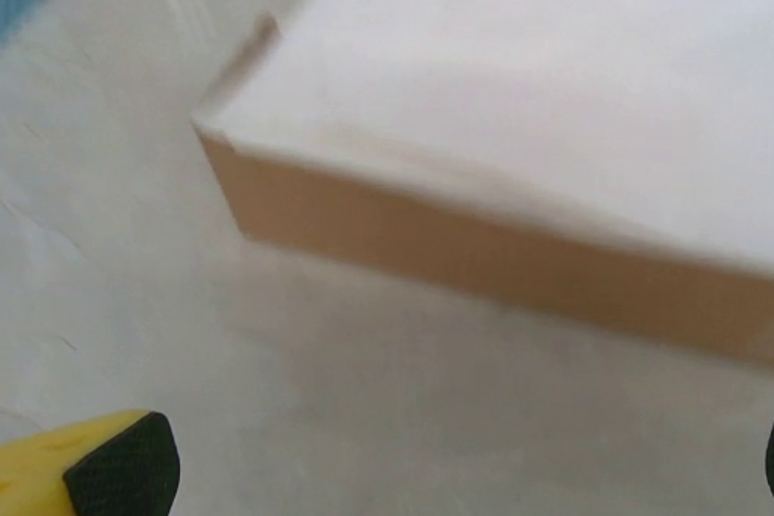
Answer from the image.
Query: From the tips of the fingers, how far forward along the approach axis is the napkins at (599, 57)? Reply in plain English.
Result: The gripper's remaining advance to be level with the napkins at (599, 57) is 137mm.
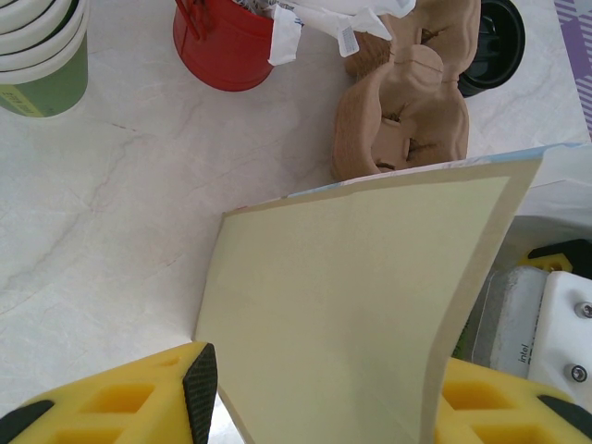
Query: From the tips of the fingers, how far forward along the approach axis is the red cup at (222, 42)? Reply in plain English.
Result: The gripper's remaining advance to be level with the red cup at (222, 42) is 203mm.
